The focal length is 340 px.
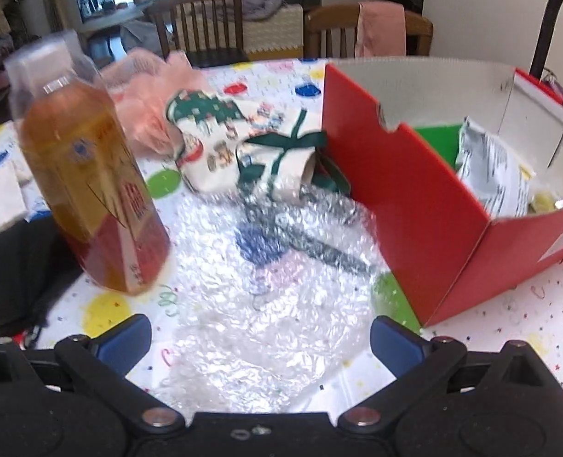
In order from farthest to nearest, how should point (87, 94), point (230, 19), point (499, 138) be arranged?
point (230, 19), point (499, 138), point (87, 94)

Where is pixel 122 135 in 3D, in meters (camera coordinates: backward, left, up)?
(-0.186, 0.095, 0.057)

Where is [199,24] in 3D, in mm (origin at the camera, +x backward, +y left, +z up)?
(-1531, 411, 1071)

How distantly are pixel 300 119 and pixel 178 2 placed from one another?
155.2 cm

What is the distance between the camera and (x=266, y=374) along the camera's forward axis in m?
0.202

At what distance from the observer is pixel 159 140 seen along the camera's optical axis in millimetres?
342

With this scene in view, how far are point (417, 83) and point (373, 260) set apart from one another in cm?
19.7

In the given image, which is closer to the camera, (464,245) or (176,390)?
(464,245)

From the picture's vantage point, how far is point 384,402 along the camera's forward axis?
0.200 feet

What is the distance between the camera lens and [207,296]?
0.794 ft

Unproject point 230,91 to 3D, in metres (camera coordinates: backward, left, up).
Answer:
(-0.476, 0.074, 0.203)

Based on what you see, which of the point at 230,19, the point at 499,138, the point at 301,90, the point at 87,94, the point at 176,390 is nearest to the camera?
the point at 87,94

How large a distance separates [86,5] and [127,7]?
117.5 cm

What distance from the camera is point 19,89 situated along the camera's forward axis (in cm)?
13.1

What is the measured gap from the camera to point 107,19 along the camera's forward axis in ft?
8.578

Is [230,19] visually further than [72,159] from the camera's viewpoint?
Yes

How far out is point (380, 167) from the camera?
0.782 ft

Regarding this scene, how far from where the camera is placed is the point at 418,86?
31.8 cm

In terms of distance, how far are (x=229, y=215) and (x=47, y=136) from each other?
6.85 inches

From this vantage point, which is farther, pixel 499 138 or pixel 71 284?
pixel 499 138

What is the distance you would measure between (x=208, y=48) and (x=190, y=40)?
0.114 m

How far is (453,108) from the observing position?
13.83 inches

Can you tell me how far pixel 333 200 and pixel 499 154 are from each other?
0.489ft
